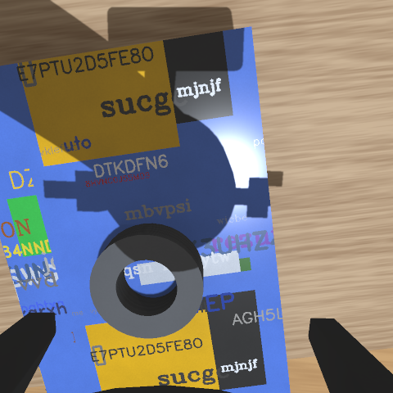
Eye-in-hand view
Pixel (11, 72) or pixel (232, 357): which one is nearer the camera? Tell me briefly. Depth-wise, of pixel (11, 72) and pixel (232, 357), the nearer is pixel (11, 72).
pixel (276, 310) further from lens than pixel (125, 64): yes
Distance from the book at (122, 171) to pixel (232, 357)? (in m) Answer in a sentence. In the real scene, pixel (232, 357) and the book at (122, 171) are separated by 0.130 m, point to point.
